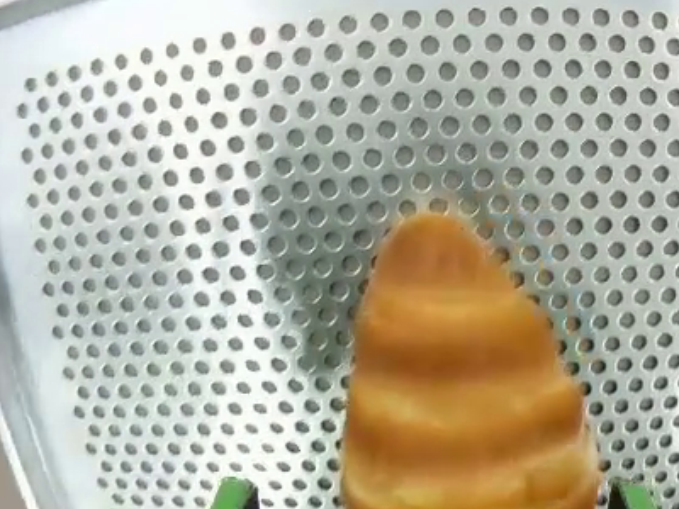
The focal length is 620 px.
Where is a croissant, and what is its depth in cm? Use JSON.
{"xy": [469, 430], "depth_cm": 13.6}
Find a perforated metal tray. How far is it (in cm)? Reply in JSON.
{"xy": [111, 241], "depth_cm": 16.0}
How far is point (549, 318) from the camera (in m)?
0.17
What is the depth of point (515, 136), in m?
0.15
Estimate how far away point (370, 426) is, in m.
0.14
